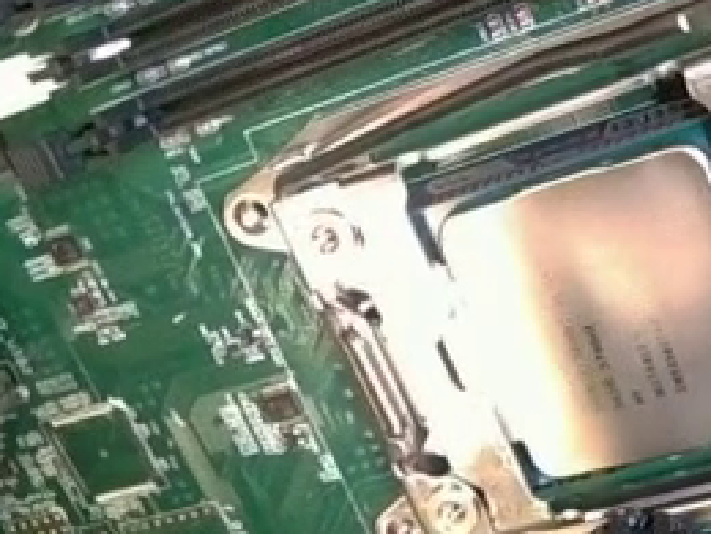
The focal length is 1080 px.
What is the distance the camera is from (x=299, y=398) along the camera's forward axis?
17.5 cm

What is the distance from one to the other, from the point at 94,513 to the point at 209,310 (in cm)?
4.9

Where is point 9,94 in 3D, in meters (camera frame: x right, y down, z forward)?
(-0.044, -0.022, 0.149)

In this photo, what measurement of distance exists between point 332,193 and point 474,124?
0.022m

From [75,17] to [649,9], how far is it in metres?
0.078

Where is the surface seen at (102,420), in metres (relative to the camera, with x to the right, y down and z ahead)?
(-0.041, 0.025, 0.190)

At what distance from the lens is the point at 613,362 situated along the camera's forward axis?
14.5 centimetres

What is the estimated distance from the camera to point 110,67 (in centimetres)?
15.5

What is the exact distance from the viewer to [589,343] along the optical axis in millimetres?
146

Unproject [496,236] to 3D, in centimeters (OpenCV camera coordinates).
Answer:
(1.9, -0.4, 14.5)

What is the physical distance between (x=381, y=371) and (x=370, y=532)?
35mm

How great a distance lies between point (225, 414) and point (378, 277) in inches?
1.67

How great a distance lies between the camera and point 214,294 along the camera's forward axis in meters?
0.172

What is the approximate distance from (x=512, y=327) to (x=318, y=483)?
0.050 metres

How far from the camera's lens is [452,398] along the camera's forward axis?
6.18 inches

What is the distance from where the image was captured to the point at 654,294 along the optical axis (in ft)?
0.458

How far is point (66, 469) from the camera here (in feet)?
0.646

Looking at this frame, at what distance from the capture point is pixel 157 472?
7.51 inches
